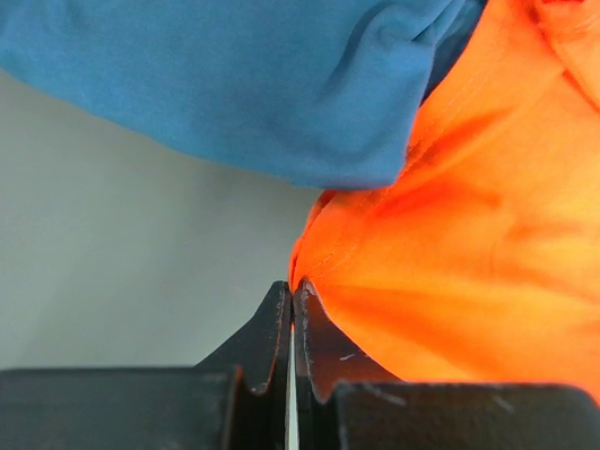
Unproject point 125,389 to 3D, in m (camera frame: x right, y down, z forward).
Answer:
(-0.013, 0.013, 0.033)

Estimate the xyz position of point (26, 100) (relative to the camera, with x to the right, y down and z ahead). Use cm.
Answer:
(-12.9, -5.9, 20.5)

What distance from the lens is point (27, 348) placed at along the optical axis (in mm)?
240

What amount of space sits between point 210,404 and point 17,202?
23.1 centimetres

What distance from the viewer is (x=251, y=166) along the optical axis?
173mm

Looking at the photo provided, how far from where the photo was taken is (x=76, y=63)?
0.166 meters

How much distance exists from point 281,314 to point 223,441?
0.253 feet

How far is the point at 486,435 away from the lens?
3.1 cm

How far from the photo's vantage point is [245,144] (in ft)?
0.560

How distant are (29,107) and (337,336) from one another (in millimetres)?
193

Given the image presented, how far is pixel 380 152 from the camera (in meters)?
0.169

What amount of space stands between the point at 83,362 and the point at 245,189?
13.7 centimetres

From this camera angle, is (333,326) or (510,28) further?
(510,28)

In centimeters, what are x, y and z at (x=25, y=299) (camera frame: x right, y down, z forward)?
(-14.8, 4.0, 23.2)

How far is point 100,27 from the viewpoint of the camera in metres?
0.164

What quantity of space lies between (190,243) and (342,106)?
108 millimetres

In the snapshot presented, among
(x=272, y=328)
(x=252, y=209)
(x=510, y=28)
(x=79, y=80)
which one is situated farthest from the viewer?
(x=252, y=209)

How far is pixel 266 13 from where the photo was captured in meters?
0.170

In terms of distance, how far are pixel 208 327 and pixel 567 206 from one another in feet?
0.631

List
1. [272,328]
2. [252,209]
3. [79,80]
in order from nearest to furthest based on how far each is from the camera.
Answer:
[272,328] → [79,80] → [252,209]

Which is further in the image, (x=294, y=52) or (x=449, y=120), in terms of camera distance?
(x=449, y=120)

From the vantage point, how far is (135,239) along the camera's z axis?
8.89 inches

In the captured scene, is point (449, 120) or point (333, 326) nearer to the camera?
point (333, 326)
